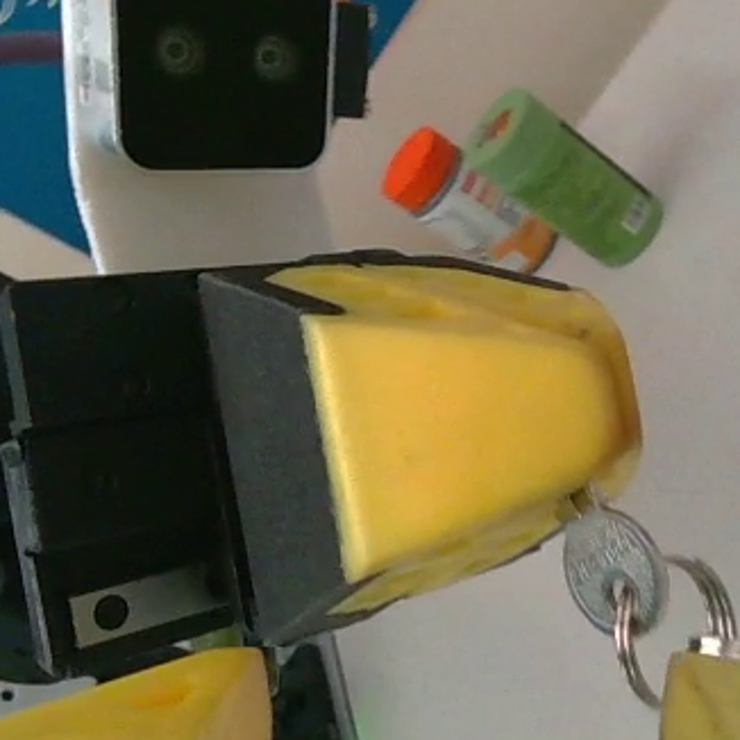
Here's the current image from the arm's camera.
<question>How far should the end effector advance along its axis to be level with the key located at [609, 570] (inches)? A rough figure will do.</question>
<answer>1 inch</answer>
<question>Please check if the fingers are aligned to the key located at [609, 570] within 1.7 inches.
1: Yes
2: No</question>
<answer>1</answer>
